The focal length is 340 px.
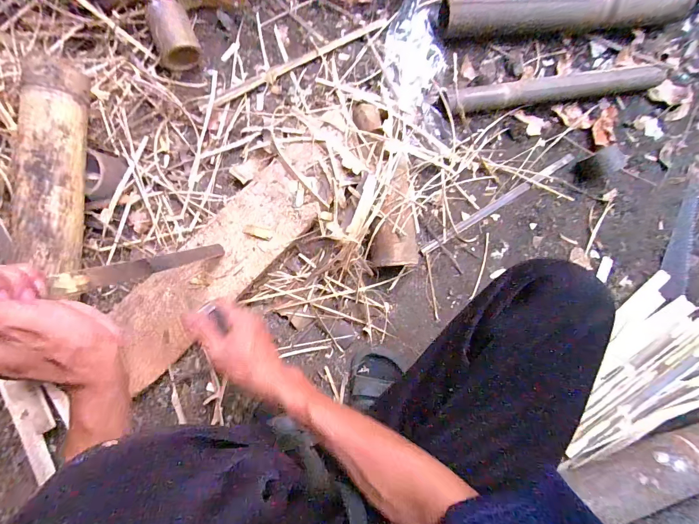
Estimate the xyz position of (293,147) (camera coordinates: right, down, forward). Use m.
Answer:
(-0.094, -0.192, 0.568)

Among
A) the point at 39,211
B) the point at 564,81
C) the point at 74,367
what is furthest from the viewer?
the point at 564,81

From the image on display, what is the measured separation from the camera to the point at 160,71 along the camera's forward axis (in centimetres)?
59.9

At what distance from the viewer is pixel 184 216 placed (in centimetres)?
58.1

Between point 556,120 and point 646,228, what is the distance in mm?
305

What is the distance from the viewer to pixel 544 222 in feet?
2.279

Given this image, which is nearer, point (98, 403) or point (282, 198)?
point (98, 403)

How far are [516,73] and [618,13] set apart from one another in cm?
25.6

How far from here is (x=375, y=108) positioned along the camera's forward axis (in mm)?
587

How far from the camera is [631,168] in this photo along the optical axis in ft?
2.418

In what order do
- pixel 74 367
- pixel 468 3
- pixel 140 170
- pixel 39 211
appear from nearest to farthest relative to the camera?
pixel 74 367
pixel 39 211
pixel 140 170
pixel 468 3

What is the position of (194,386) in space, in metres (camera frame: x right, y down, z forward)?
(-0.262, 0.211, 0.570)

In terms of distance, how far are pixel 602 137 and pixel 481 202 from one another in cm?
31.8

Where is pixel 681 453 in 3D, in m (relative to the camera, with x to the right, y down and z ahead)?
(0.546, 0.316, 0.557)

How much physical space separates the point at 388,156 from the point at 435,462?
0.445 m

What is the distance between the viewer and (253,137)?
0.606 meters

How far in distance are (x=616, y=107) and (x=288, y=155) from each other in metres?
0.718

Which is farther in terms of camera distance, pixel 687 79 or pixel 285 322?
pixel 687 79

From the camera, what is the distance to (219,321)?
1.299ft

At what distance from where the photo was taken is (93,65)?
576 mm

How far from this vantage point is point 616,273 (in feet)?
2.384

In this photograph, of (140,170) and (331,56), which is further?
(331,56)

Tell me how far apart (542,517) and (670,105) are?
92.5cm
